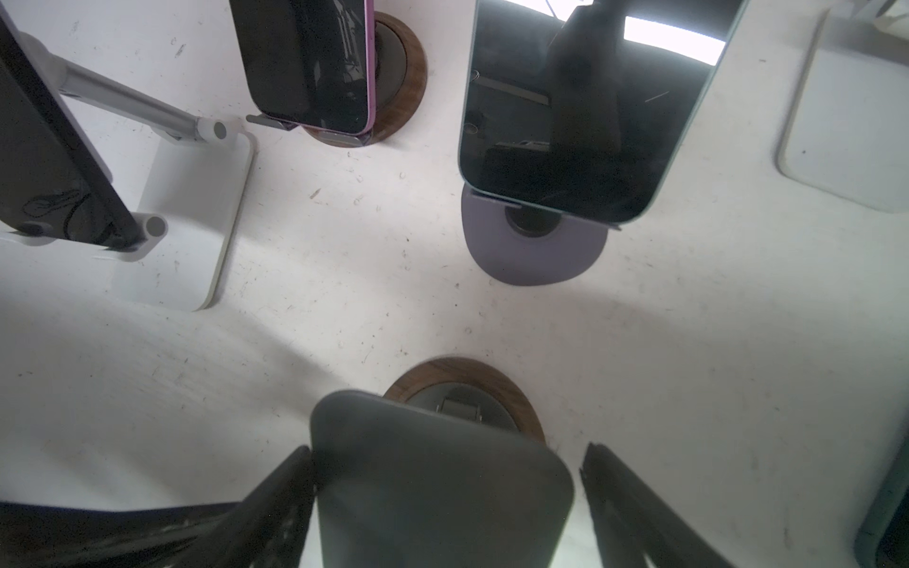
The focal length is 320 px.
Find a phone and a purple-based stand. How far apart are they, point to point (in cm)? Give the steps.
Phone: at (307, 42), depth ≈ 15.4 cm
Purple-based stand: at (528, 245), depth ≈ 18.4 cm
Gap in the image plane ≈ 14.4 cm
Depth gap = 18.4 − 15.4 = 3.0 cm
Straight-line distance = √(gap in the image plane² + depth gap²) = √(14.4² + 3.0²) = 14.7 cm
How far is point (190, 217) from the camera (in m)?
0.199
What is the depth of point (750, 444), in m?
0.156
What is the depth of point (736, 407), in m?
0.160
